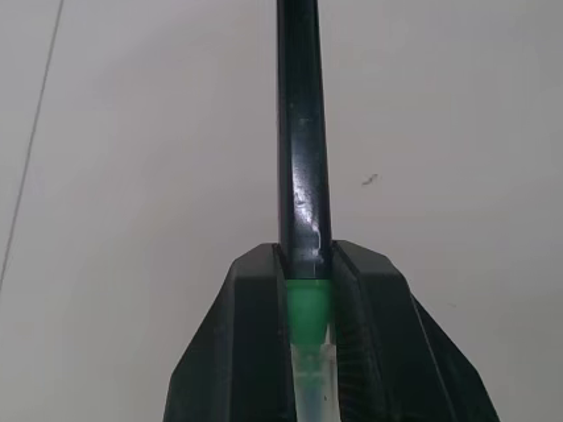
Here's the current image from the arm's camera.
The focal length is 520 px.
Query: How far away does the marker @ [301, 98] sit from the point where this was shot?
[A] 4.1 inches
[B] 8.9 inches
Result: A
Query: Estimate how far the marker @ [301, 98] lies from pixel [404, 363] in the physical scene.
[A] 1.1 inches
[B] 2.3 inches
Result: B
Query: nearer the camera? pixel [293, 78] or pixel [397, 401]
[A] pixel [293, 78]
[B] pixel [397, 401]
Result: B
